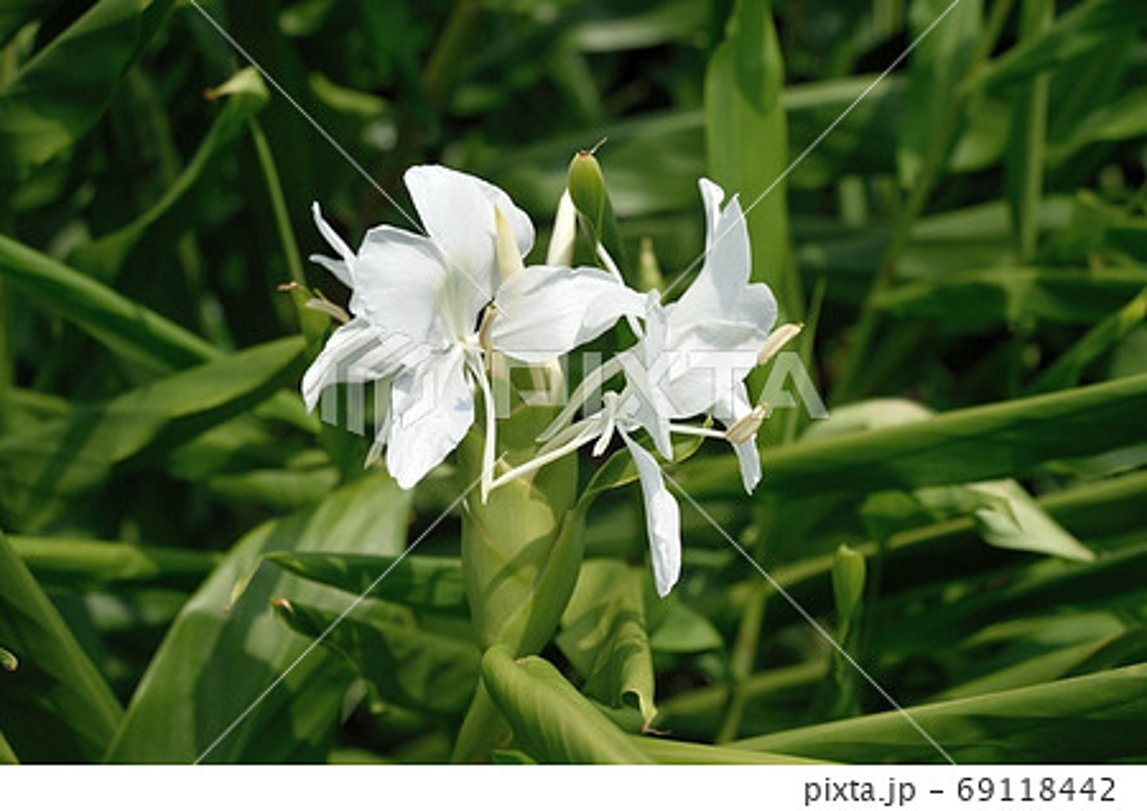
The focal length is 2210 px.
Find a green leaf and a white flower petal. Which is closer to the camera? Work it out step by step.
Green leaf: at (256, 646), depth ≈ 78.0 cm
White flower petal: at (658, 518), depth ≈ 62.6 cm
Depths: 62.6 < 78.0
Answer: white flower petal
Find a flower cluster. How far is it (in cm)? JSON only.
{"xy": [539, 325], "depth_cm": 63.6}
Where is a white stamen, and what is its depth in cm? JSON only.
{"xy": [546, 457], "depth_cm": 64.4}
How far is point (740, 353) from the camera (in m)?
0.644
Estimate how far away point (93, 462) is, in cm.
84.7
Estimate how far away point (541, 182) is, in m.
1.060
